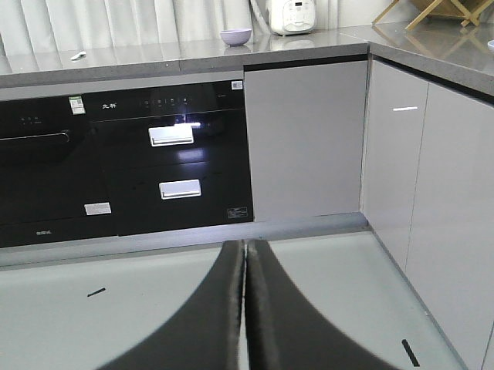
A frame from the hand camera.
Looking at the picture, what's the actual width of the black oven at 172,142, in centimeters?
Around 57.9 cm across.
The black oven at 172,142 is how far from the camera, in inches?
The camera is 59.8 in from the black oven at 172,142.
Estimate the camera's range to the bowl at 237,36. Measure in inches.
It's about 61.0 in away.
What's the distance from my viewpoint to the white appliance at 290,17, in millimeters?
1741 mm.
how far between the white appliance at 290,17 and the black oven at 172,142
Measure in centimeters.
Approximately 78.7 cm.
